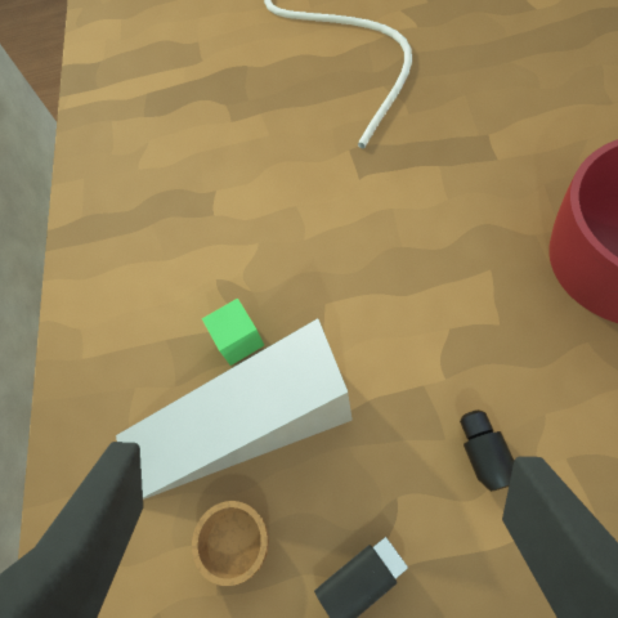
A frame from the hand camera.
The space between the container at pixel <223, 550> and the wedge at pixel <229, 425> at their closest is 20 mm.
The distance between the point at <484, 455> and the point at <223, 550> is 143 mm.
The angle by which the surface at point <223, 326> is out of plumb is 90 deg.
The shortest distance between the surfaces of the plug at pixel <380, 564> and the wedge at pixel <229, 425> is 63 mm.
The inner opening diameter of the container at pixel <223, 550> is 33 mm.
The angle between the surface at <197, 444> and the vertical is 68 deg.
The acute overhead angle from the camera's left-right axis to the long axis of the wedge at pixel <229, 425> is 19 deg.
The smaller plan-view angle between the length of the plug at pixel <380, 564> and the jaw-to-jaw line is 37 deg.
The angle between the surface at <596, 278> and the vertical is 2 deg.
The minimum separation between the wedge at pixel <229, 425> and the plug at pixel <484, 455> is 58 mm.
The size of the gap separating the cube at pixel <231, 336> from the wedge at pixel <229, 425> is 17 mm.
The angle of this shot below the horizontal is 62 deg.
